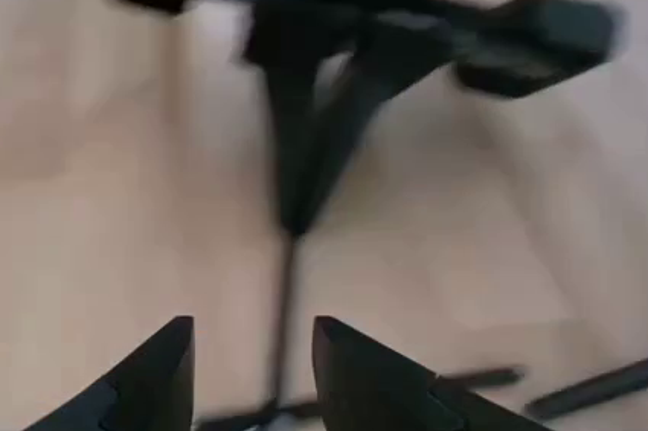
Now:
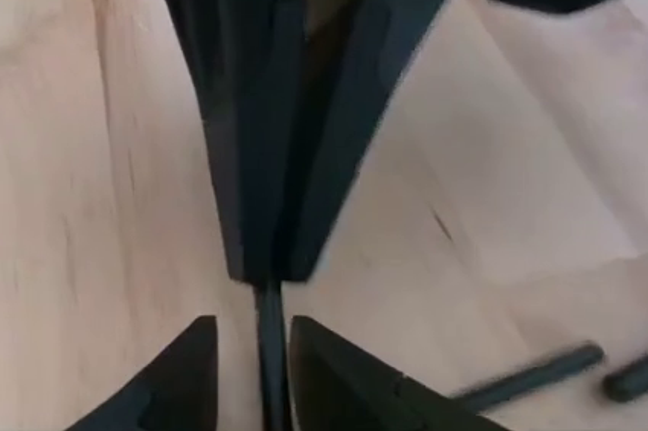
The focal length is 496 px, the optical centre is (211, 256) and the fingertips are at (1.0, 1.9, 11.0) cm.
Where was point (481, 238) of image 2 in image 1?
[448, 293]
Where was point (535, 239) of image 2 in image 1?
[491, 298]
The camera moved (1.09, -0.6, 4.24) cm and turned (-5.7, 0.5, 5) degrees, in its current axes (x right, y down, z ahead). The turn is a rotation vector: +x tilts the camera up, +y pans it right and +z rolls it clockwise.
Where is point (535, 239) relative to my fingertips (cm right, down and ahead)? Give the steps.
Same point in image 1: (491, 298)
Lens distortion: small
With the camera's turn undone = (491, 298) rotated by (5.7, -0.5, -5) degrees = (485, 224)
Parallax in x = 485 − 535 = -50 px
Pixels from centre = 485 − 211 = 274 px
Depth = (focal length × move right − pixels from centre × move ahead) ÷ parallax = (496 × 1.09 − 274 × 4.24) ÷ (-50) = (540.64 − 1161.76) ÷ (-50) = -621.12 ÷ (-50) = 12.4 cm
Right of the camera = (x − centre x) × depth ÷ focal length = (535 − 211) × 12.4 ÷ 496 = 8.1 cm
Down from the camera = (y − centre y) × depth ÷ focal length = (239 − 256) × 12.4 ÷ 496 = -0.4 cm
Offset = (right, down, depth) − fingertips = (8.1, -0.4, 12.4) − (1.0, 1.9, 11.0) = (7.1, -2.3, 1.4) cm
Is that point where the fingertips would close? no
